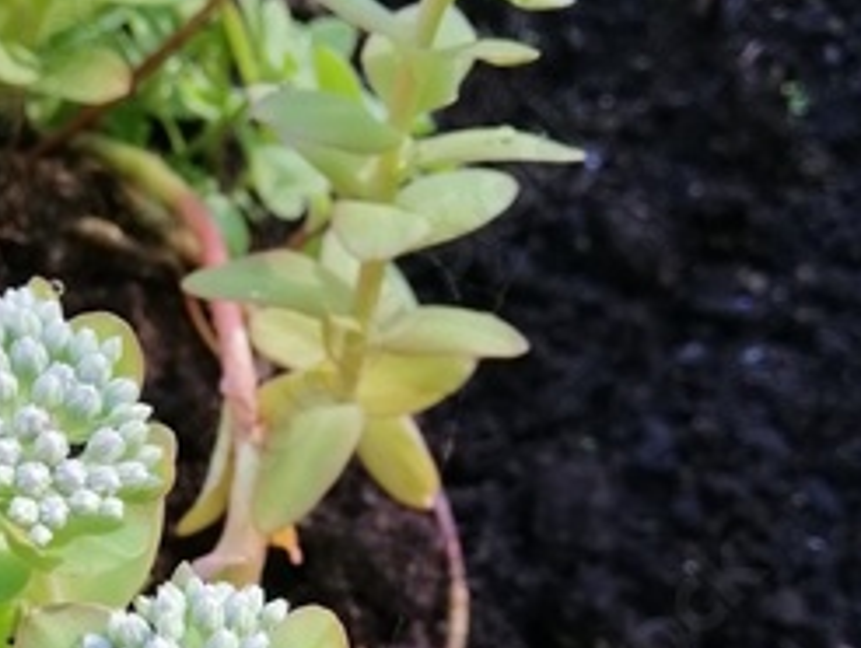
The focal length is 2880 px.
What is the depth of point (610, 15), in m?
0.599
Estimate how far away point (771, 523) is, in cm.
55.0
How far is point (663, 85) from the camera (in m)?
0.593
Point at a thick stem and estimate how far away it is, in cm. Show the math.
Pixel: (232, 355)
Endpoints: (155, 155), (257, 579)
Apparent size = sqrt((257 - 155)^2 + (579 - 155)^2) = 436 px
Physical size: about 7.3 cm
Depth = focal length * physical size / apparent size = 2880 * 7.3 / 436 = 48.2 cm
